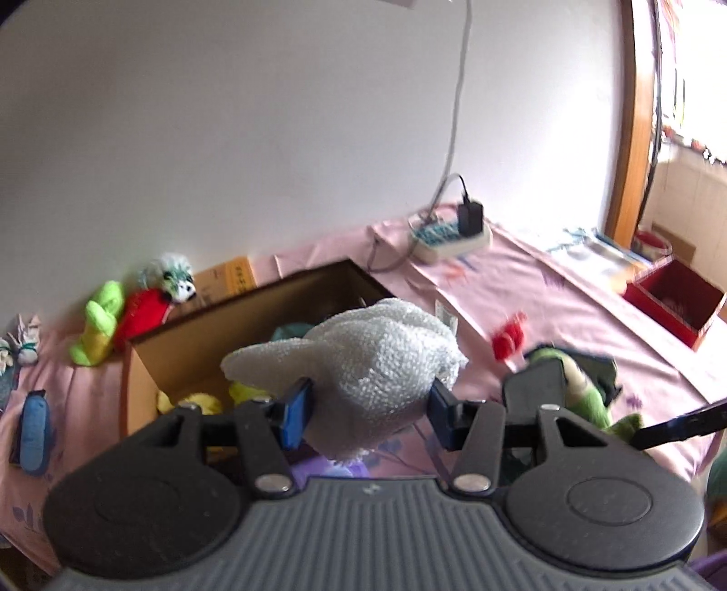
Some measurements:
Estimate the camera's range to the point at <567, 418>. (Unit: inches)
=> The camera is 3 in from the point at <567, 418>.
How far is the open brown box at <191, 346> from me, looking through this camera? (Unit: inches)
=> Roughly 15 in from the viewpoint.
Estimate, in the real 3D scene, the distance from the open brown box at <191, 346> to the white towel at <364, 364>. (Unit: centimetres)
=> The distance is about 36 cm.
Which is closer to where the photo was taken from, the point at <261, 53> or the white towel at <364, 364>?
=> Closer: the white towel at <364, 364>
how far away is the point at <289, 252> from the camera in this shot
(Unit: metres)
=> Its depth is about 0.73 m.
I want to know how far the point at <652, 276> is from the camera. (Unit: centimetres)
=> Roughly 57 cm.
